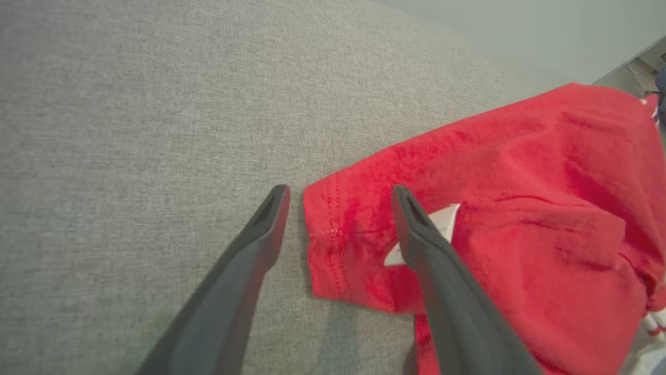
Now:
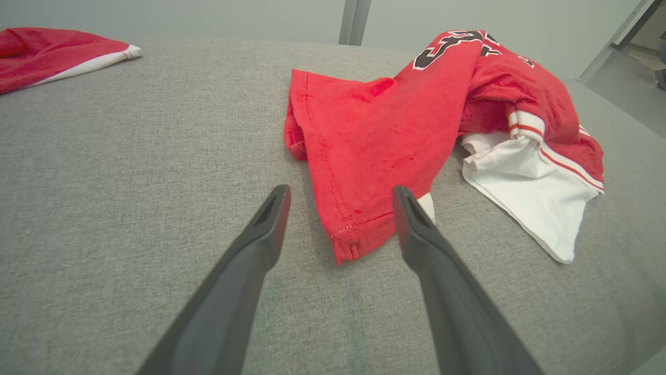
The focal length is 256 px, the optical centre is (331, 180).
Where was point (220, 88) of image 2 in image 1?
[98, 55]
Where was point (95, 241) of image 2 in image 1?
out of view
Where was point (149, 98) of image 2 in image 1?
out of view
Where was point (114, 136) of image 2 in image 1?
out of view
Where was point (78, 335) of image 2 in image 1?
out of view
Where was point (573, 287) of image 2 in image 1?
out of view
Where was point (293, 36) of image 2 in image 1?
out of view
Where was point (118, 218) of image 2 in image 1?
out of view
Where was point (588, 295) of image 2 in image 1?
out of view
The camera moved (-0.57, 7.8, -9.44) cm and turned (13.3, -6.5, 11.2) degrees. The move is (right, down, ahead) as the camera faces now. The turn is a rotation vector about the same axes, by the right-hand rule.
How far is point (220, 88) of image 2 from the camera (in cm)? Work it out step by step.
Match in image 1: (98, 55)
Lens distortion: too large to triangulate
Estimated depth ≈ 24.2 cm
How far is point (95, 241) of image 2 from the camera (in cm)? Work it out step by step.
Match in image 1: out of view, so can't triangulate
Estimated depth ≈ 13.8 cm
